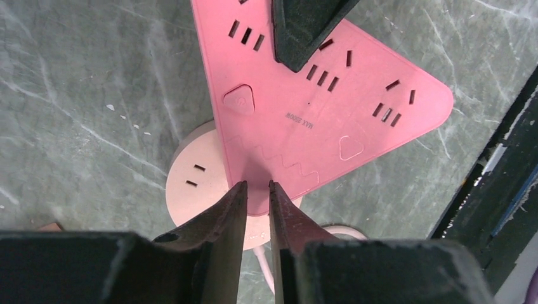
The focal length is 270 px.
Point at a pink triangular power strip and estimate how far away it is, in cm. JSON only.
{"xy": [309, 123], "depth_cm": 14.6}
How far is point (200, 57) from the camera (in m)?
0.193
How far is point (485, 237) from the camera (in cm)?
30.3
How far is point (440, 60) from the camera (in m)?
0.228
